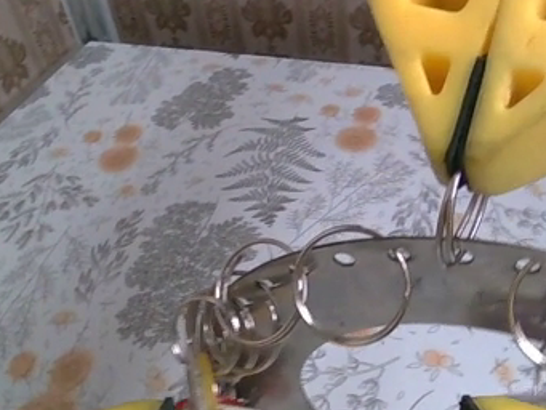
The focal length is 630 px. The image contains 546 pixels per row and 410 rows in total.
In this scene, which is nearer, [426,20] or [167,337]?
[426,20]

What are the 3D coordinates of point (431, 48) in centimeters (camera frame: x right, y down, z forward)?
(2.4, -2.3, 9.2)

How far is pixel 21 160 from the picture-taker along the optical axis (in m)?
0.653

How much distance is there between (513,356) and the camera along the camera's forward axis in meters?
0.415

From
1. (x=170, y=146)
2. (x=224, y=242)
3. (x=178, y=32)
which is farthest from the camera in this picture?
(x=178, y=32)

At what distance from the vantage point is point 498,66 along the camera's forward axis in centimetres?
8.7

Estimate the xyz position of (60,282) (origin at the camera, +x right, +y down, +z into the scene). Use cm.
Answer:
(-17.4, 6.4, 52.2)

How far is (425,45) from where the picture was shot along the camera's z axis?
0.093 meters

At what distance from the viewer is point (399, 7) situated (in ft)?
0.313

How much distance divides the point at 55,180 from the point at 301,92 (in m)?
0.271

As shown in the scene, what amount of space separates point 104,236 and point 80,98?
242 mm

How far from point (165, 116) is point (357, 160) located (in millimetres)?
224

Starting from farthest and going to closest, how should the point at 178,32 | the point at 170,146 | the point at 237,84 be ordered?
the point at 178,32 > the point at 237,84 > the point at 170,146

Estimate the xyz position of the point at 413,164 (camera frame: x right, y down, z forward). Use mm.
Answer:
(131, -38, 573)

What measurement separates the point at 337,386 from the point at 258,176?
0.762ft

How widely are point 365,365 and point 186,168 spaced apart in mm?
276

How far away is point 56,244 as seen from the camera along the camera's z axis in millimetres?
556

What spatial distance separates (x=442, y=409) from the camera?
396 mm

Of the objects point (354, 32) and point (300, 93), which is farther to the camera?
point (354, 32)

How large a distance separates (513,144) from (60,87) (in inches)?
29.01

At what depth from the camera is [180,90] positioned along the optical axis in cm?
71.5

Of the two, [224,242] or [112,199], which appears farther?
[112,199]

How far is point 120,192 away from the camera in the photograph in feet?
1.954
